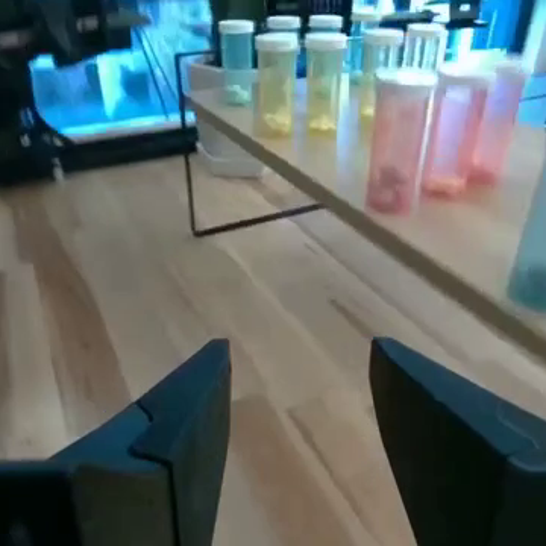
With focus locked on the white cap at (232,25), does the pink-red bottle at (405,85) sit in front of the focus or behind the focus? In front of the focus.
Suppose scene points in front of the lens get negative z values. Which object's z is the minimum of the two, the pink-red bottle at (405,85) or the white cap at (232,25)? The white cap.
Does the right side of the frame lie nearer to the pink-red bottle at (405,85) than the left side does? Yes.
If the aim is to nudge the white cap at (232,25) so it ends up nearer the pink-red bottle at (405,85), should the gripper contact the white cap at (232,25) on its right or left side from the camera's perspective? Left.
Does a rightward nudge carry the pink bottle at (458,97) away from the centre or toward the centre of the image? Away from the centre.
